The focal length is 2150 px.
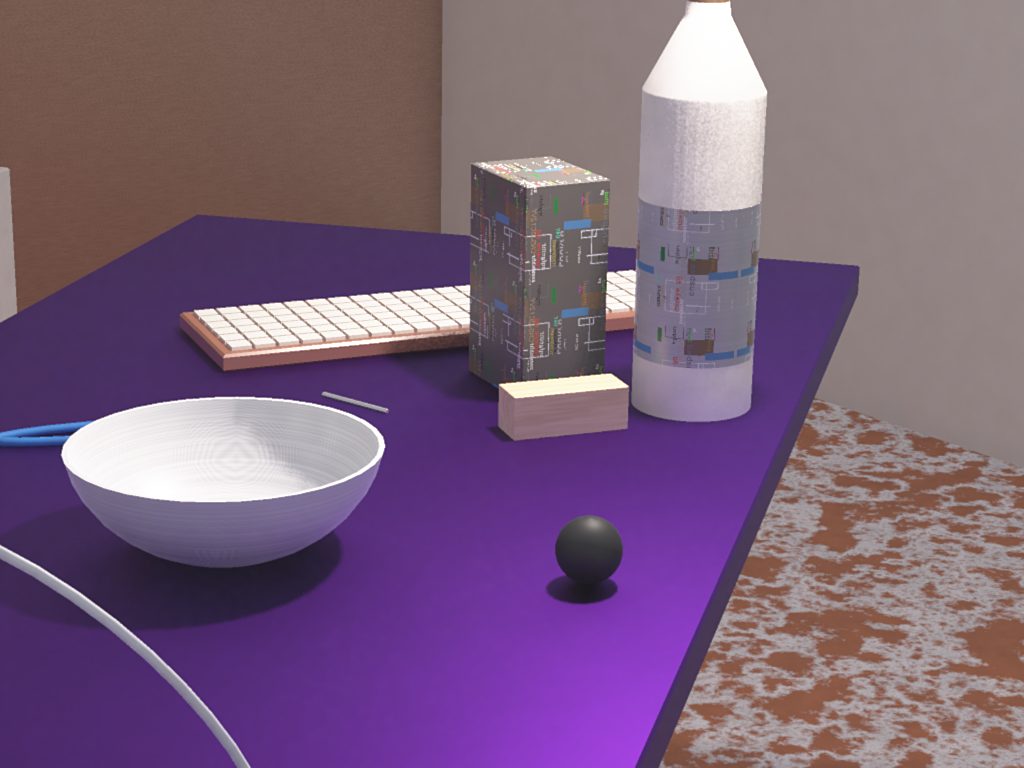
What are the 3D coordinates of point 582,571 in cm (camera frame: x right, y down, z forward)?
(4.1, 10.8, 123.9)

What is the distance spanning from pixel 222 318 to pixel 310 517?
521mm

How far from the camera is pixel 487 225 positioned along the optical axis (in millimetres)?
1597

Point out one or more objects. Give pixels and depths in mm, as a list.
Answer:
- bowl (223,468): 1373 mm
- bottle (698,222): 1505 mm

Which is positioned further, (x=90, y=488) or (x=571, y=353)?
(x=571, y=353)

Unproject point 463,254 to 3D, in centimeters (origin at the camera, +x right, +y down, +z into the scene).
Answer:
(-4.5, -12.1, 201.2)

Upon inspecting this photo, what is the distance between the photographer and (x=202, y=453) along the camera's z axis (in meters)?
1.37

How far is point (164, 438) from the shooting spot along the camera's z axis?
1367 mm

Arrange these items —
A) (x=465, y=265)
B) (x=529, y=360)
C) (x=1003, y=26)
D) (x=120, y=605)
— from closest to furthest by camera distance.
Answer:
(x=120, y=605) < (x=529, y=360) < (x=465, y=265) < (x=1003, y=26)

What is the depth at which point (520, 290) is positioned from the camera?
1.56m

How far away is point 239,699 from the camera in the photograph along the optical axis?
1.10 meters

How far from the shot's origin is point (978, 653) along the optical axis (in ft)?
10.74

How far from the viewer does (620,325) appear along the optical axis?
5.801 ft

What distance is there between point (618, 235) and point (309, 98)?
81.1 cm

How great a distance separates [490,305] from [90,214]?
10.829ft

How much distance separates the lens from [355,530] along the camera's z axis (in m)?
1.33

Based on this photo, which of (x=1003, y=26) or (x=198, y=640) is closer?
(x=198, y=640)

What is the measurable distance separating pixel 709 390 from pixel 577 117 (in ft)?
11.26
